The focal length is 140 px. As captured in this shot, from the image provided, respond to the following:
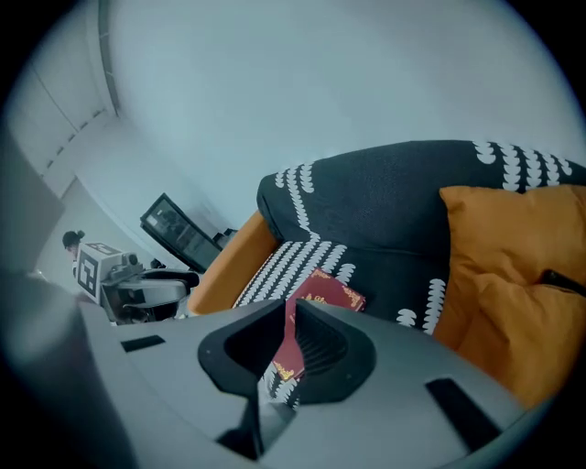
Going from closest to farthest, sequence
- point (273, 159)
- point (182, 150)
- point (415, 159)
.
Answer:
point (415, 159) → point (273, 159) → point (182, 150)

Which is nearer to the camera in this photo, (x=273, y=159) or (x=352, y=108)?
(x=352, y=108)

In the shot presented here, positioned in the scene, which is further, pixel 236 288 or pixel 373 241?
pixel 236 288

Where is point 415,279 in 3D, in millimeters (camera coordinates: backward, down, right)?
(-290, 128, 326)

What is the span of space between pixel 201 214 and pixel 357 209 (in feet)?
7.712

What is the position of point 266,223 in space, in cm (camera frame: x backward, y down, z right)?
(-66.2, -3.9, -12.8)

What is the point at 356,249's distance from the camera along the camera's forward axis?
0.461 m

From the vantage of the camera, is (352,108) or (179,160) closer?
(352,108)

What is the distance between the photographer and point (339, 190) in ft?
1.242

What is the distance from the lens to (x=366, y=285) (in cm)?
35.4

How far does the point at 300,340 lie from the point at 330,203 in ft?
1.263

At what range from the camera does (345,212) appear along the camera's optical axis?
405 mm

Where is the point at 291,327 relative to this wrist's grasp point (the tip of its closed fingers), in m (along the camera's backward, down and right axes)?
(-0.209, 0.192, 0.002)

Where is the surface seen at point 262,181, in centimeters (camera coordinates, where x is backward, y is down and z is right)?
(-61.9, -23.5, -14.6)

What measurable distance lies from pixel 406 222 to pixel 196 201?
87.84 inches

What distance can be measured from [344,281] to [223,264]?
0.472 m

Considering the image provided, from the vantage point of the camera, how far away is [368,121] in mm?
253

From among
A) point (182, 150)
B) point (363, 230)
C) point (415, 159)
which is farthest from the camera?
point (182, 150)

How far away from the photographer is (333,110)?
0.903ft

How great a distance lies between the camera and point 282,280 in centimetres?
51.2

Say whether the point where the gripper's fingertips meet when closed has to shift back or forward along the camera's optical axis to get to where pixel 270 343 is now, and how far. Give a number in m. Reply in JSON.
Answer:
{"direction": "back", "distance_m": 0.023}

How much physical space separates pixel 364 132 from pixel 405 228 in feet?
0.872

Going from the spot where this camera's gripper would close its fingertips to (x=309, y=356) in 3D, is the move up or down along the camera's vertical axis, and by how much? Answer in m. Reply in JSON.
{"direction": "down", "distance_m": 0.040}

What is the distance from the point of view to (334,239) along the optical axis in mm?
503

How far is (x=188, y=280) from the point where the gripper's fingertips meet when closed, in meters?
0.186

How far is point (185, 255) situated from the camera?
1.323 meters

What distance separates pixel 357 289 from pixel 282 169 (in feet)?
1.651
